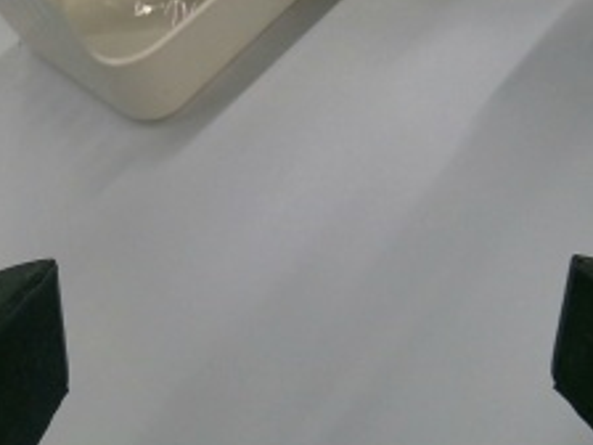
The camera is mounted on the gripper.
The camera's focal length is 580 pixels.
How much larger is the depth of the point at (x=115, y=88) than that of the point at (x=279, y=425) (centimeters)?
4.7 cm
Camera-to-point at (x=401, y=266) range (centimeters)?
23.5 cm
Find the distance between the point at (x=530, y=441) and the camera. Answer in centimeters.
19.8 cm
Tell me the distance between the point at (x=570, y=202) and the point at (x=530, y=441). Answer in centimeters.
9.8 cm
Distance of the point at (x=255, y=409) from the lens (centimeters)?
21.1 cm
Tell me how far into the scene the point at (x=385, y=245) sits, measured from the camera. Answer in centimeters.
24.1 cm
